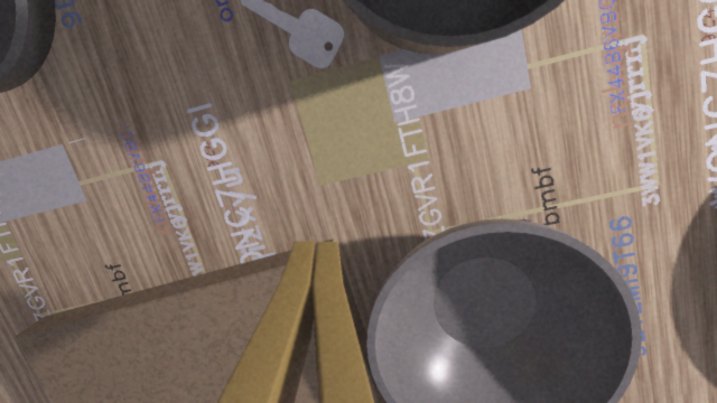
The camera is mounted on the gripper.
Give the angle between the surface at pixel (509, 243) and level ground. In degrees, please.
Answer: 42
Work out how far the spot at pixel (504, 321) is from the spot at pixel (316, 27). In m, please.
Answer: 0.174
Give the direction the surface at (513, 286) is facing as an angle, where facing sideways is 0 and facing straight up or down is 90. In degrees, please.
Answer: 90
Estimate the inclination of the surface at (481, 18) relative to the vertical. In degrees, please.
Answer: 90
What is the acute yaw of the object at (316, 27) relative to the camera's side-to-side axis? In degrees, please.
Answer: 30
